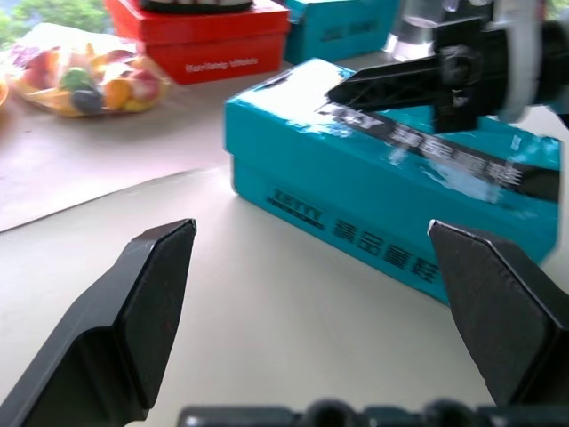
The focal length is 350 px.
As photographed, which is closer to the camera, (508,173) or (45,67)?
(508,173)

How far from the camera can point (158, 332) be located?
74 mm

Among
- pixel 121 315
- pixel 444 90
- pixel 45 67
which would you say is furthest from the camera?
pixel 45 67

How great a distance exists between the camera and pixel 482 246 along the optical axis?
0.255 ft

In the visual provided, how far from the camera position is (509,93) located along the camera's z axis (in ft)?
0.64

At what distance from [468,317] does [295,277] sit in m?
0.16

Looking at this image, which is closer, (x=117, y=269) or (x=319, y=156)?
(x=117, y=269)

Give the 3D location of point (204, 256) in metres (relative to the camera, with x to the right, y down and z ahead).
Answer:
(-0.057, 0.030, 0.250)

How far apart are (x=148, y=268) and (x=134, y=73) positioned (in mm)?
350

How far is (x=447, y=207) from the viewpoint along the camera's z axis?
0.20 metres

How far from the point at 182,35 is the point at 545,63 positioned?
13.84 inches

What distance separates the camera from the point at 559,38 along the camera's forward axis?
0.18 meters

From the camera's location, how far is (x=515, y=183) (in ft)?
0.68

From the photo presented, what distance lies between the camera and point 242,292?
0.756 ft

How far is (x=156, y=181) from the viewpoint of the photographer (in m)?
0.31

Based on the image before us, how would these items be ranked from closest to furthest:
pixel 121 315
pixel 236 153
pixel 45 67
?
pixel 121 315 < pixel 236 153 < pixel 45 67

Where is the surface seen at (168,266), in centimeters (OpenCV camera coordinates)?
(-2.6, 1.2, 8.0)

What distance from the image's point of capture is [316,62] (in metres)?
0.31

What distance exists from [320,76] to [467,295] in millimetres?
242

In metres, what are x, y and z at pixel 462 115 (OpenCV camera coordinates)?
(0.108, -0.060, 0.209)

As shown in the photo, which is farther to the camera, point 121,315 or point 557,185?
point 557,185

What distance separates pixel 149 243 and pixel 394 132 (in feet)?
0.65

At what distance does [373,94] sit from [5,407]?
229 millimetres
